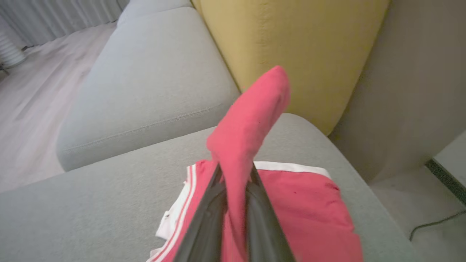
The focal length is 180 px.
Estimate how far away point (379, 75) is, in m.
0.429
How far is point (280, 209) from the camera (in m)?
0.218
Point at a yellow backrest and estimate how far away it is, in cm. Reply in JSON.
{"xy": [309, 35], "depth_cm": 35.3}
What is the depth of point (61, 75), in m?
1.628
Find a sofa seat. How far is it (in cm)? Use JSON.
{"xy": [159, 93], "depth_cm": 51.6}
